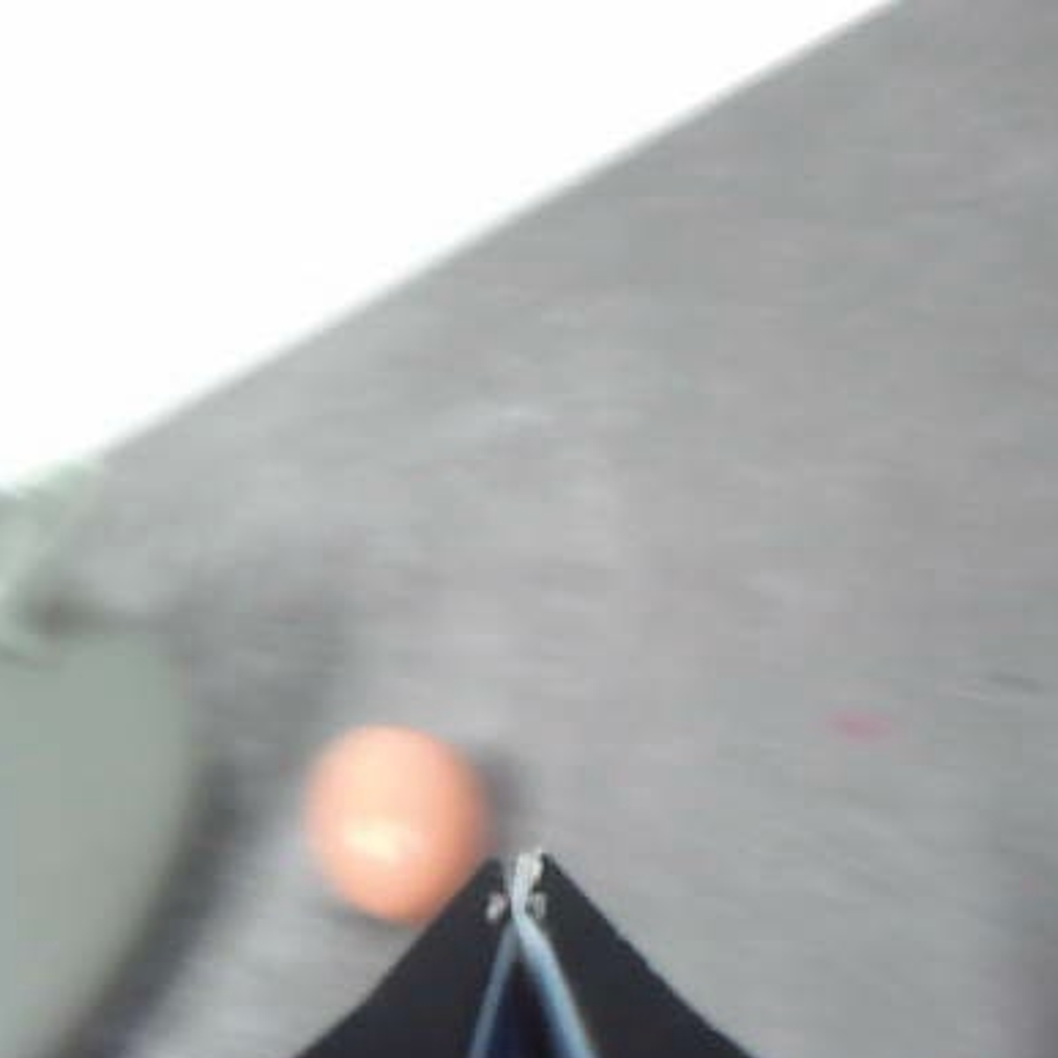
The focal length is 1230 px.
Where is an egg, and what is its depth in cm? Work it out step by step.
Pixel: (397, 799)
Edge pixels: (307, 822), (487, 822)
Size in the image = 487 - 307 = 180 px
True size ≈ 4.8 cm
Depth = focal length × true size / size in the image = 1230 × 4.8 / 180 = 32.8 cm
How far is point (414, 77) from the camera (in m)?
0.71
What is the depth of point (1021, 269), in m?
0.41
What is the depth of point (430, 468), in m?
0.54
